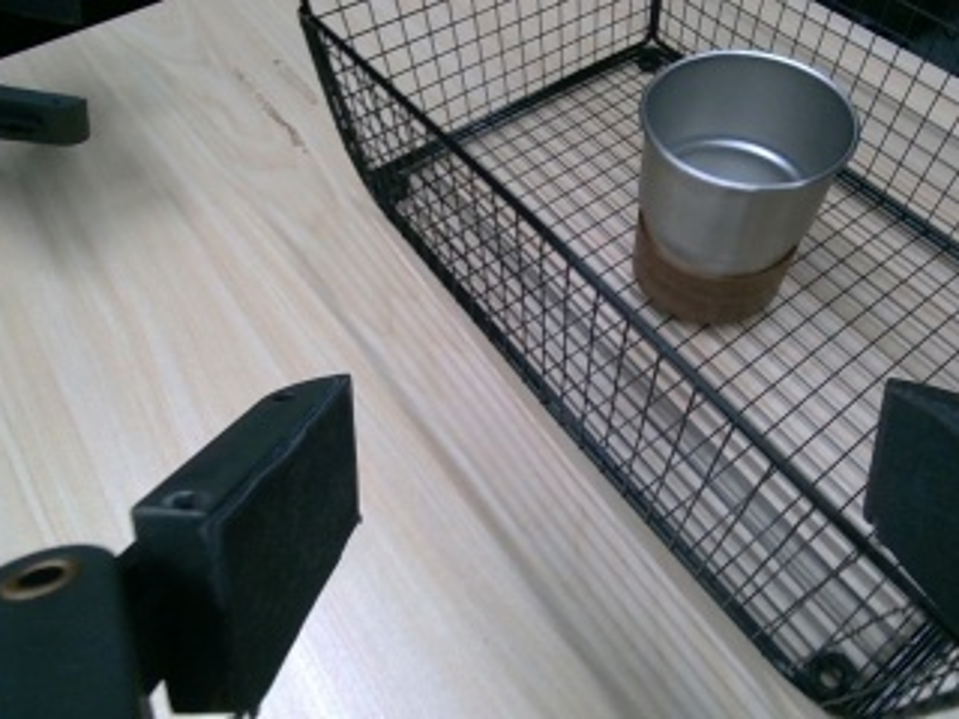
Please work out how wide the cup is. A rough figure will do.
0.07m

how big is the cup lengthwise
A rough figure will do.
0.11m

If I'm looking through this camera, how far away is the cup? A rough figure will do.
0.28m

